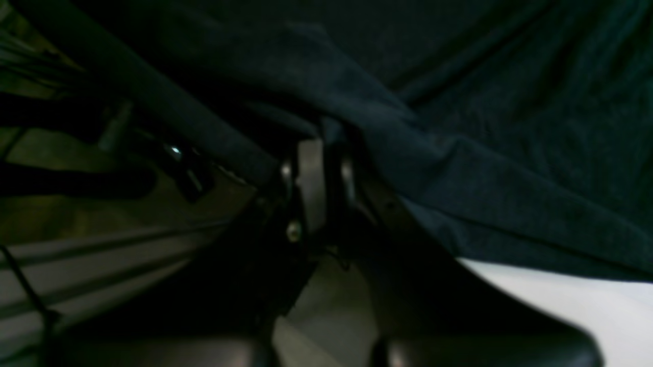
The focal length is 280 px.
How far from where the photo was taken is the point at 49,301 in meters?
0.136

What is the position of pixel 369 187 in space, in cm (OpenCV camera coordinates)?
(1.3, 0.1, 8.8)

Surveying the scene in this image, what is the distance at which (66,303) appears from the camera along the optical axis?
14.0 cm

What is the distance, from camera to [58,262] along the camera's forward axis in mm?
158

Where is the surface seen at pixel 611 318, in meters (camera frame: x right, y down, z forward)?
(0.140, 0.066, 0.135)

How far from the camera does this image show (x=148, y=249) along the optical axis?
21.0 cm

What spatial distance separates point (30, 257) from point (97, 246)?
0.118 feet

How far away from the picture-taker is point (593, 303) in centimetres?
13.5

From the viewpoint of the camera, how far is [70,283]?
0.494 ft

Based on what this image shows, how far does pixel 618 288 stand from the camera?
134 mm

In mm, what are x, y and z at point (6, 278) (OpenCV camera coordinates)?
(-157, 46, 133)

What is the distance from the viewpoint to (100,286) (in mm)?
159

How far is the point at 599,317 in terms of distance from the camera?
0.443ft
